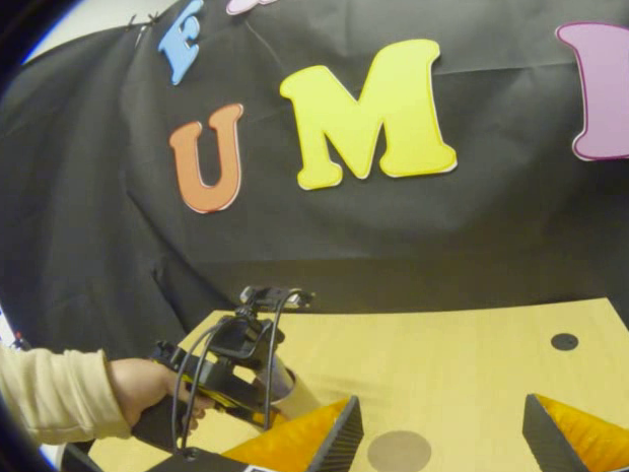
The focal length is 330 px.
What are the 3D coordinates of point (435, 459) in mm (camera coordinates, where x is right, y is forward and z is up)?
(132, 330, -349)

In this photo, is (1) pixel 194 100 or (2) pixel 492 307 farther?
(1) pixel 194 100

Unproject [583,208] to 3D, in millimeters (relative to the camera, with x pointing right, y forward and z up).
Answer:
(480, 447, 70)

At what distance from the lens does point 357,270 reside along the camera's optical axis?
735 mm

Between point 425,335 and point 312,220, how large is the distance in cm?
38.2

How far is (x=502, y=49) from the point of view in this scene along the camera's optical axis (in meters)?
0.440

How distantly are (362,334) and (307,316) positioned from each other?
0.196 m

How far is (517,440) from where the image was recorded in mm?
300

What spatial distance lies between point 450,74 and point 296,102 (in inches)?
13.72

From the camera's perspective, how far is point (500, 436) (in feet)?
1.047

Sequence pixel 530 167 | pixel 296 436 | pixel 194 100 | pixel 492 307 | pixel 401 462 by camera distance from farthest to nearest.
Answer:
pixel 194 100, pixel 492 307, pixel 530 167, pixel 401 462, pixel 296 436

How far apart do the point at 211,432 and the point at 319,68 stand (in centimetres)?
86.0

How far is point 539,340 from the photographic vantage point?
467 millimetres

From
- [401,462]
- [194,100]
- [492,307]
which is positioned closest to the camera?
[401,462]

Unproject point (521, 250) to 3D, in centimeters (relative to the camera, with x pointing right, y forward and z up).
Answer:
(39.7, 54.0, -2.7)

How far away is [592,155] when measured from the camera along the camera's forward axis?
40.4cm

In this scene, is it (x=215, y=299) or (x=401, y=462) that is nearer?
(x=401, y=462)

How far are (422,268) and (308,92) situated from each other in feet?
1.689

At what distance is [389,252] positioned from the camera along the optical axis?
2.248 ft

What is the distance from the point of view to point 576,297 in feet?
1.663

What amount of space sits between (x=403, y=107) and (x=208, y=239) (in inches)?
26.43

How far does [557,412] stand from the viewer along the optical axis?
3.44 inches

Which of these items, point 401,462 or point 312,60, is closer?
point 401,462
